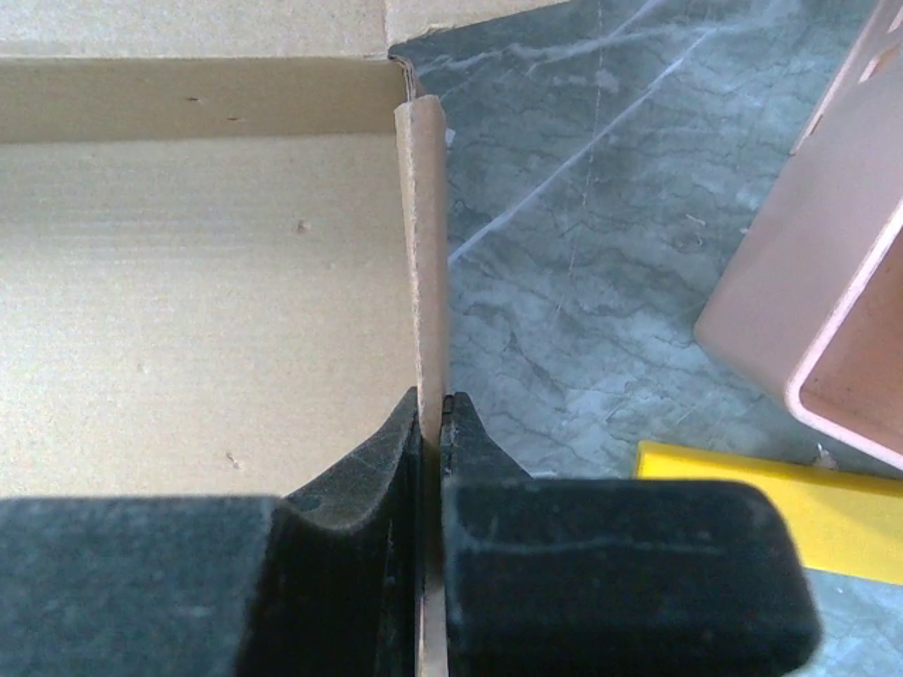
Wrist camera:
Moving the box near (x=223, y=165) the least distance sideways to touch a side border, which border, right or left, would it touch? Left.
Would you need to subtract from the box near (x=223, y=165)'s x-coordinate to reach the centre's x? No.
